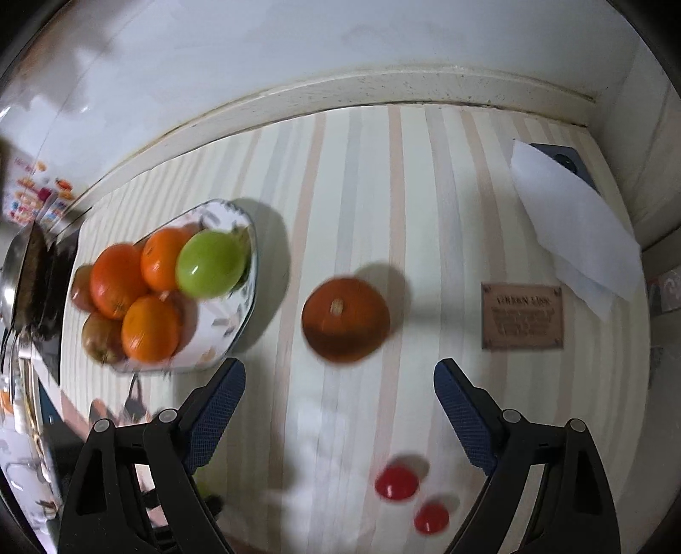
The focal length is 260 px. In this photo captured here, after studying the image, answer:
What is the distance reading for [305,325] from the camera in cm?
15.2

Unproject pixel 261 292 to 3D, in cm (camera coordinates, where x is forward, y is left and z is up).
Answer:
(21.6, 6.5, -0.2)

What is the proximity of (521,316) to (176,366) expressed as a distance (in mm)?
280

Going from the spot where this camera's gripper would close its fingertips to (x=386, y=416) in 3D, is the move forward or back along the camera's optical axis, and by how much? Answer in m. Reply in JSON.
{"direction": "forward", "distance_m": 0.038}

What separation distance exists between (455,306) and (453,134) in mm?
170

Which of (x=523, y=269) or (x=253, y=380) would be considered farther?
(x=253, y=380)

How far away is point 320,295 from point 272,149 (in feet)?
0.667

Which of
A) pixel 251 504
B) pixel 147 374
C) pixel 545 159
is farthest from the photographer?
pixel 147 374

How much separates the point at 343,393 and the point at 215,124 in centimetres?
34.6

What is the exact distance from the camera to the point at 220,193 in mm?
262

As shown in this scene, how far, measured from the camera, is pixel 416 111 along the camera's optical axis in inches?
8.84

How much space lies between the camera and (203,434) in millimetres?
68

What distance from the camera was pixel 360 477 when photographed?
159 mm

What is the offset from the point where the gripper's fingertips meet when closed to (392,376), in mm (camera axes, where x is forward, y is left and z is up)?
(45, -36, -23)

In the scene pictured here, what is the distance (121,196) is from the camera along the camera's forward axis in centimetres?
35.5

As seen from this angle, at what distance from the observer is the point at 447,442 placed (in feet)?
0.498

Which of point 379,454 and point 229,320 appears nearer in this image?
point 379,454

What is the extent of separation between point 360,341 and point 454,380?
61 mm

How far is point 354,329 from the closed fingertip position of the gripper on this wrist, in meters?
0.019

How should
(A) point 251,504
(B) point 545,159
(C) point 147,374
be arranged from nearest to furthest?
(B) point 545,159, (A) point 251,504, (C) point 147,374

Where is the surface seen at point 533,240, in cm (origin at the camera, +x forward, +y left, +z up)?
(16.8, -15.7, 4.0)

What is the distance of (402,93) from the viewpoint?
0.724ft

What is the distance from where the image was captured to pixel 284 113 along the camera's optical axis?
0.856ft

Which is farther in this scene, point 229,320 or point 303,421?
point 229,320

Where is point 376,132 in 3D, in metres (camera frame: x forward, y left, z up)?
(0.229, -0.038, 0.158)

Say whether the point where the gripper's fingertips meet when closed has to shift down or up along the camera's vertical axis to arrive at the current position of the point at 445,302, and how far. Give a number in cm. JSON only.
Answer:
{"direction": "up", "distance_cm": 2.7}

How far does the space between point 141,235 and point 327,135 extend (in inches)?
11.27
